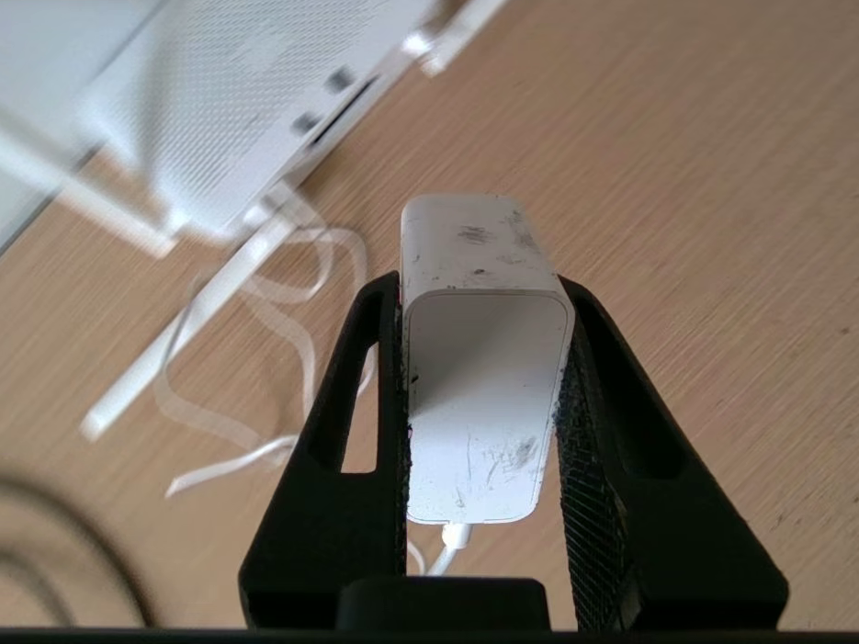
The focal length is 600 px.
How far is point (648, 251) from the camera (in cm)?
34.1
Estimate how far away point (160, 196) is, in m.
0.33
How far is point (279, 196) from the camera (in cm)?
34.2
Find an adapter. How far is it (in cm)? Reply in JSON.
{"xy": [482, 369], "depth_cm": 10.6}
